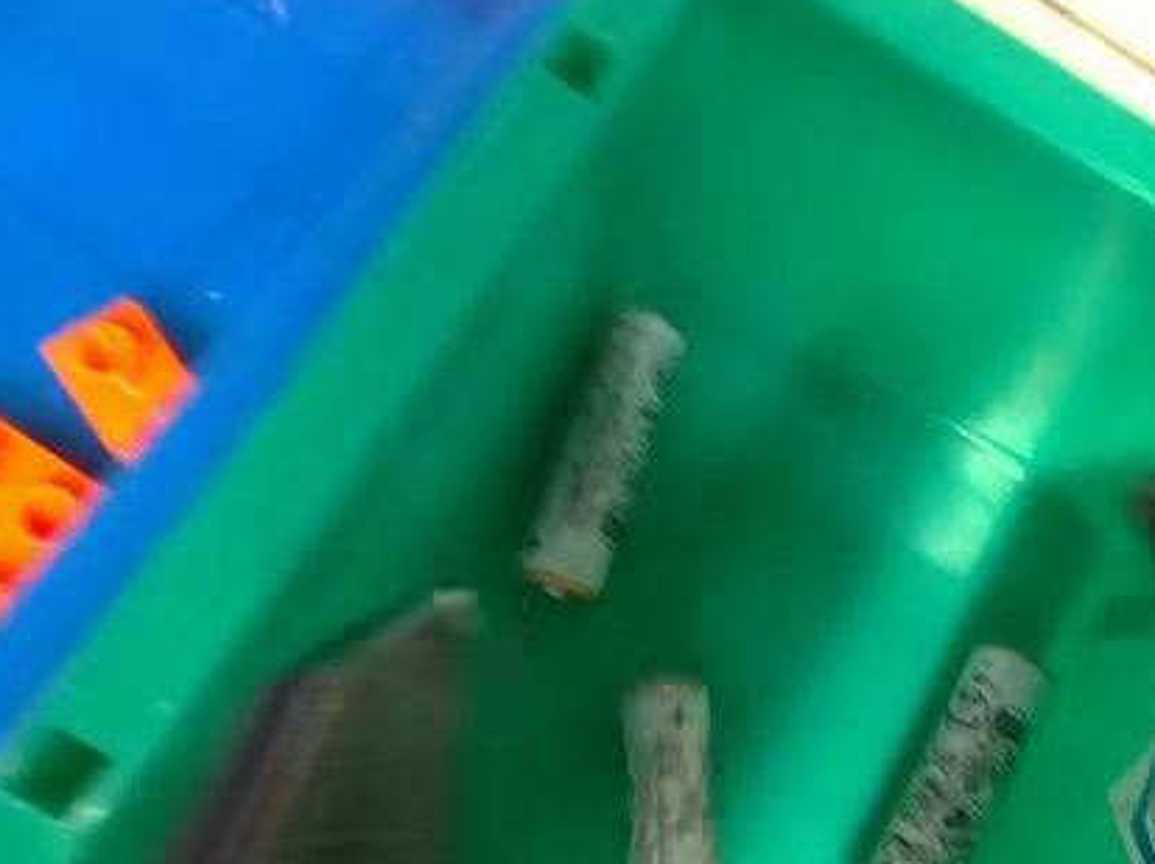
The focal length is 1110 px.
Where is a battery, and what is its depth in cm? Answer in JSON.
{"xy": [580, 518], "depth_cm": 18.3}
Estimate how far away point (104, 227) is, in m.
0.19
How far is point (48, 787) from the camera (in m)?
0.10
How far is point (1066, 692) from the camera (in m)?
0.18
